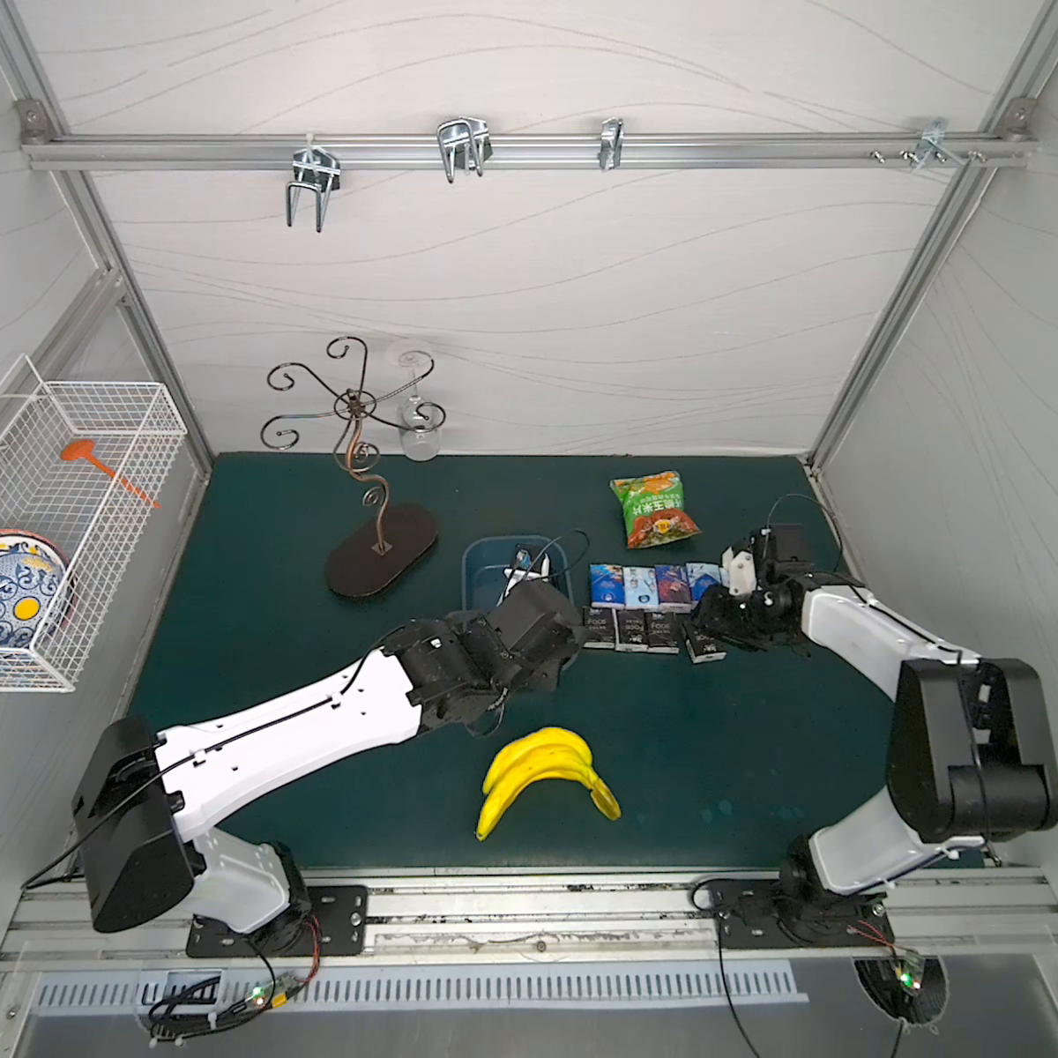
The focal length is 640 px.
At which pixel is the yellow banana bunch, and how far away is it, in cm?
(560, 754), 82.2 cm
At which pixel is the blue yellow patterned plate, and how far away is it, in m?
(11, 587), 0.638 m
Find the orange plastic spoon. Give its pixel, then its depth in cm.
(83, 449), 79.8 cm
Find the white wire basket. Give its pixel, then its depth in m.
(14, 559), 0.631 m
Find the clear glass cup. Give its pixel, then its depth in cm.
(419, 441), 101.4 cm
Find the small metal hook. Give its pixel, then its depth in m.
(610, 145), 0.801 m
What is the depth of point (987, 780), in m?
0.464
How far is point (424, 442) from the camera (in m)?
1.011
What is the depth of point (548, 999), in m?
0.708
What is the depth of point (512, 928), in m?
0.746
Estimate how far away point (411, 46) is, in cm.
75.6
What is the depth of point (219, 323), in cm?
103.9
